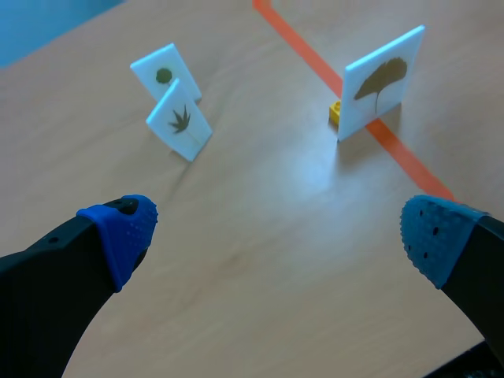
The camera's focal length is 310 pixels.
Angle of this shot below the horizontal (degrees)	63°
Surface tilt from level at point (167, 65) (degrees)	85°
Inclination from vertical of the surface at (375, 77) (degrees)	3°
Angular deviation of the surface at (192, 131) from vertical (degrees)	3°
